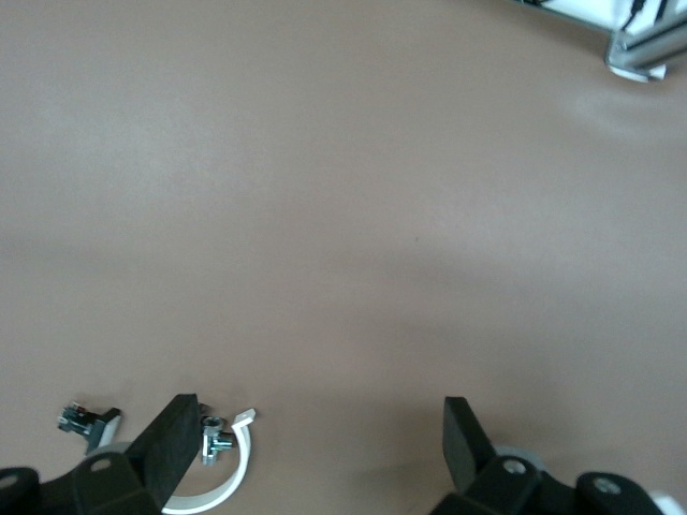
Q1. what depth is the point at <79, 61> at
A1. 462 millimeters

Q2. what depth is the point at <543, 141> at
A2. 535 millimeters

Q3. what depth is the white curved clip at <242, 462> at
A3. 529 millimeters

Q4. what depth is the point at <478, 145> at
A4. 526 millimeters

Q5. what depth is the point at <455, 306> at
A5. 553 millimeters

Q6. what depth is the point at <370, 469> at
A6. 572 millimeters

